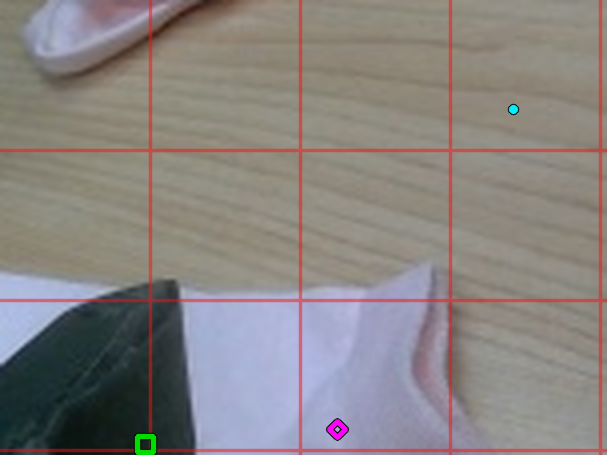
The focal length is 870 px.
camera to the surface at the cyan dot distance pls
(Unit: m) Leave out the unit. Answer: 0.207
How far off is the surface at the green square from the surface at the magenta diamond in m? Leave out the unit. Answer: 0.079
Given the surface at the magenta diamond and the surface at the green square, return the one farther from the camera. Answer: surface at the magenta diamond
